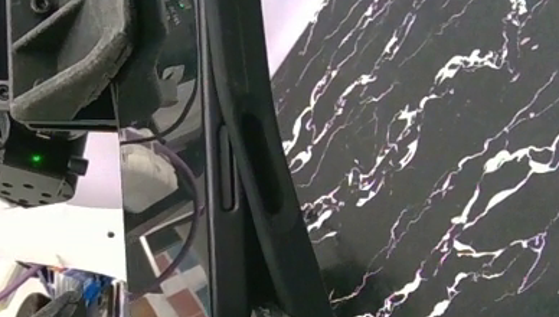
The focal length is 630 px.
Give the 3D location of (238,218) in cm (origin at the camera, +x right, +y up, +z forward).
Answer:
(-0.8, -1.2, 12.2)

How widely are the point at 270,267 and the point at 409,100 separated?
464 millimetres

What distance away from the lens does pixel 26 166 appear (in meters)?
0.33

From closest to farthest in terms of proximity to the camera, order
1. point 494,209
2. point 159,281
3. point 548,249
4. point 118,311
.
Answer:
1. point 159,281
2. point 548,249
3. point 494,209
4. point 118,311

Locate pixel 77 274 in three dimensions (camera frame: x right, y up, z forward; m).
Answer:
(-0.351, -0.200, 1.035)

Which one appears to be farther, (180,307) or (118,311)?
(118,311)

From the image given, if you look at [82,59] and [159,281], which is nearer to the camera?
[159,281]

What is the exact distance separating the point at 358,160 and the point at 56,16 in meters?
0.43

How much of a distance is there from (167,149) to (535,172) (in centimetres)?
35.4

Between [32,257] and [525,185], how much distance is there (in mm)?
392

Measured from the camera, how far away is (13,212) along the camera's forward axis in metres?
0.52

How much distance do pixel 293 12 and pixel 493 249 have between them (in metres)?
0.43

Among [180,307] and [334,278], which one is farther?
[334,278]

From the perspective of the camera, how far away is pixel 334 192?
606 millimetres

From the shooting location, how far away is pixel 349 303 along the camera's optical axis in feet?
1.75

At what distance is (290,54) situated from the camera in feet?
2.54

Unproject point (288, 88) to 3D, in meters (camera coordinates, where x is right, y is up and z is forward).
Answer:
(0.008, 0.079, 0.750)

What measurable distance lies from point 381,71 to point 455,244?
0.685 feet

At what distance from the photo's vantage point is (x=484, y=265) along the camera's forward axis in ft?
1.44

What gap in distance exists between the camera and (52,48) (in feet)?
0.67

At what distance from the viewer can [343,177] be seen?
604mm

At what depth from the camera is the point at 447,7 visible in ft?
1.88

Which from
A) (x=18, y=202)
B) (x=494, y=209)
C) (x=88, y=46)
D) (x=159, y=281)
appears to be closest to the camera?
(x=159, y=281)
